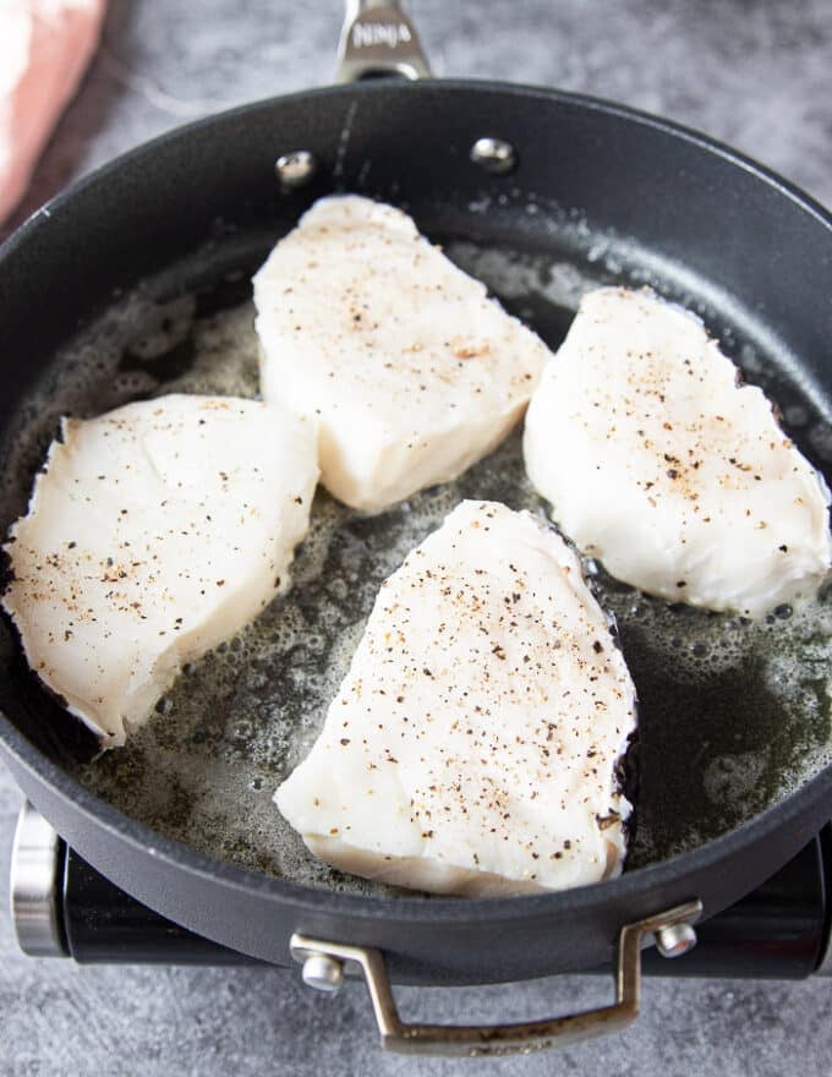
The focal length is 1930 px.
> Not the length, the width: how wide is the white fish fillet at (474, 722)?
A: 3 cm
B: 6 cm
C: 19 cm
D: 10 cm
D
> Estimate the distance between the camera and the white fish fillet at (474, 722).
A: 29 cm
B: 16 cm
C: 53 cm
C
